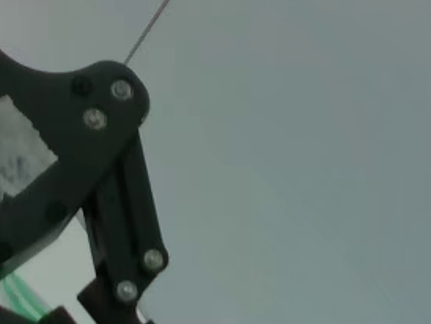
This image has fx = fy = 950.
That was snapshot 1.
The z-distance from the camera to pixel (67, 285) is 55 cm.
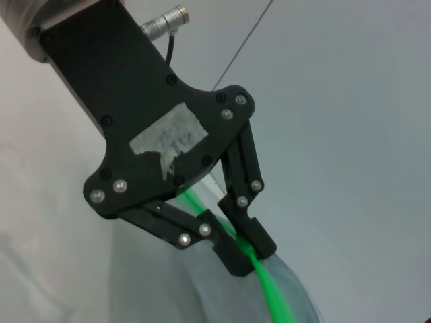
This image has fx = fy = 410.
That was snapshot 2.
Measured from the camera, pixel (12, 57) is 51 cm away.
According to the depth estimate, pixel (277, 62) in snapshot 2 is 55 cm from the camera.
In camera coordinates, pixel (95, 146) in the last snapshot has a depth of 47 cm.
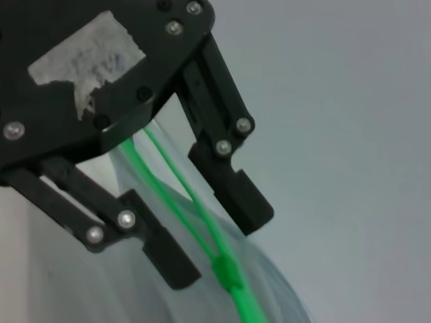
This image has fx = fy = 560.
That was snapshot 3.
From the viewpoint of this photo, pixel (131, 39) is 15 cm away.
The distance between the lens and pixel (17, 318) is 32 cm.
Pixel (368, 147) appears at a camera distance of 47 cm.
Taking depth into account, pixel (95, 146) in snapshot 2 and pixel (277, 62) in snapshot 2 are 26 cm apart.
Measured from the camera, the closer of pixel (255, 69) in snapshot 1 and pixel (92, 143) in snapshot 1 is pixel (92, 143) in snapshot 1.
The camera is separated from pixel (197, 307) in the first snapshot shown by 57 cm.
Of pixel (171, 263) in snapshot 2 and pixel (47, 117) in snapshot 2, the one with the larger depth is pixel (47, 117) in snapshot 2.
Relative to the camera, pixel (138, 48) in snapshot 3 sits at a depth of 15 cm.
